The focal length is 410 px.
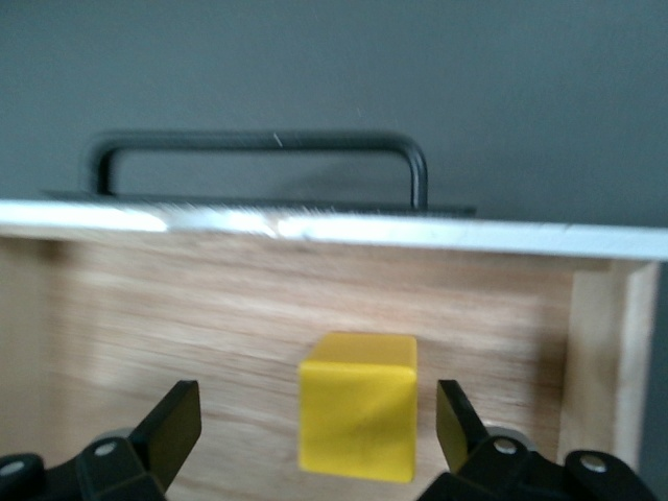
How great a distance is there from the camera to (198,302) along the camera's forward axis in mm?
226

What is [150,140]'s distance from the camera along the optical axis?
18.9cm

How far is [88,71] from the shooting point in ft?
1.115

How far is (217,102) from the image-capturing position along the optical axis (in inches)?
12.77

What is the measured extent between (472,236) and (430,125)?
0.192m

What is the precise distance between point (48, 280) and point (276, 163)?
0.571 ft

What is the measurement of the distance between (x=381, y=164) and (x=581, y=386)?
7.80 inches

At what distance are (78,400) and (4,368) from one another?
0.143ft

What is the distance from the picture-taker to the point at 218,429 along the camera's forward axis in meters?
0.232

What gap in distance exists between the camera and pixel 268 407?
0.224 metres

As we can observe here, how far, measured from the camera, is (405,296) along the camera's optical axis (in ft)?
0.670

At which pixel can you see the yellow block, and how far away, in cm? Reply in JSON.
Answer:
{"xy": [358, 404], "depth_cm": 15.6}

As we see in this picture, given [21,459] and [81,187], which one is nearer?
[21,459]

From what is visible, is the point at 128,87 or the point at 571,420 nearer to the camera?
the point at 571,420

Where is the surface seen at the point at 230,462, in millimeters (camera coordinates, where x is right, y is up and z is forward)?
(-62, -123, 233)

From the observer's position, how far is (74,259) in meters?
0.239

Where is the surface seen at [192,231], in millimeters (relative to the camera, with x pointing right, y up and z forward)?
(-55, 8, 154)

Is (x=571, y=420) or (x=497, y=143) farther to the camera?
(x=497, y=143)
